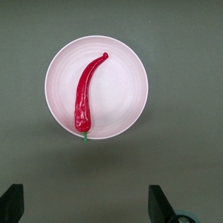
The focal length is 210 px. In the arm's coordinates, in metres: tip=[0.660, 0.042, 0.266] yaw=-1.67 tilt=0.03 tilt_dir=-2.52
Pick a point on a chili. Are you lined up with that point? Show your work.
Chili: at (83, 97)
Where the gripper would land: (92, 125)
Offset right in the picture: about -0.016 m
Offset up in the picture: about 0.056 m
Picture right, in the arm's axes = (cos(yaw), sin(yaw)) = (cos(-1.67), sin(-1.67)) = (-0.099, -0.995)
Picture up, in the arm's axes = (-sin(yaw), cos(yaw)) = (0.995, -0.099)
Move = offset right * picture right + offset up * picture up = -0.016 * (-0.099, -0.995) + 0.056 * (0.995, -0.099) = (0.057, 0.010) m
Target = tip + move = (0.660, 0.042) + (0.057, 0.010) = (0.717, 0.052) m
Length of the move = sqrt(0.057^2 + 0.010^2) = 0.058 m
Lined up (within 0.02 m)? 0.058 >= 0.02, so no
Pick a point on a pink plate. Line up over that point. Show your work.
Pink plate: at (120, 95)
Where the gripper would land: (92, 125)
Offset right in the picture: about 0.058 m
Offset up in the picture: about 0.057 m
Picture right, in the arm's axes = (cos(yaw), sin(yaw)) = (cos(-1.67), sin(-1.67)) = (-0.099, -0.995)
Picture up, in the arm's axes = (-sin(yaw), cos(yaw)) = (0.995, -0.099)
Move = offset right * picture right + offset up * picture up = 0.058 * (-0.099, -0.995) + 0.057 * (0.995, -0.099) = (0.051, -0.063) m
Target = tip + move = (0.660, 0.042) + (0.051, -0.063) = (0.711, -0.021) m
Length of the move = sqrt(0.051^2 + (-0.063)^2) = 0.081 m
Lined up already (within 0.02 m)? 0.081 >= 0.02, so no
